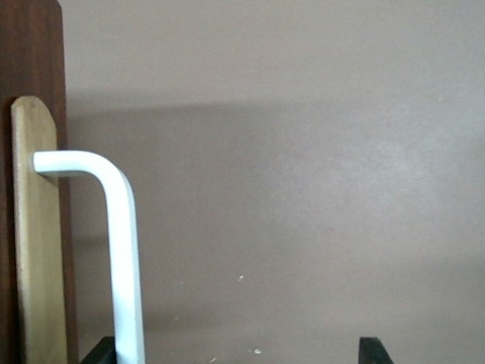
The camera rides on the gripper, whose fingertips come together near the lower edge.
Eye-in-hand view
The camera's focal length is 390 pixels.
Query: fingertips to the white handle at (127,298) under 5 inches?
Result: Yes.
